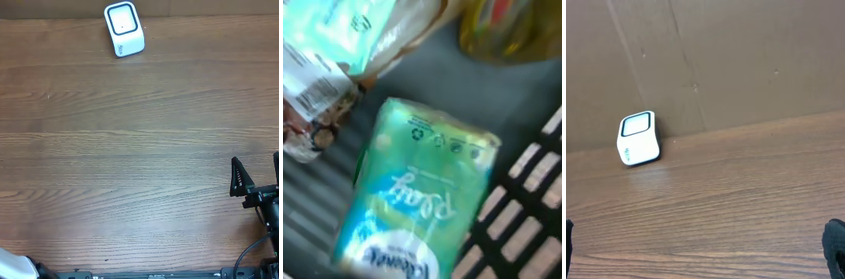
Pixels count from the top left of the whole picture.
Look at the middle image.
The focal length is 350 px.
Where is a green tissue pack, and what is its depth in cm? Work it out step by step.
Location: (413, 195)
Edges: (357, 176), (472, 221)
Span in pixels = √((472 - 357)² + (221 - 176)²) = 123 px
Real span ≈ 4.9 cm
Distance = focal length · real span / span in pixels = 350 · 4.9 / 123 = 13.9 cm
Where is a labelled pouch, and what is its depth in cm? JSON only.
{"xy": [289, 100], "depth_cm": 21.7}
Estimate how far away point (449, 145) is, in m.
0.133
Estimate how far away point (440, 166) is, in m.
0.133
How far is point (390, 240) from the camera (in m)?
0.137
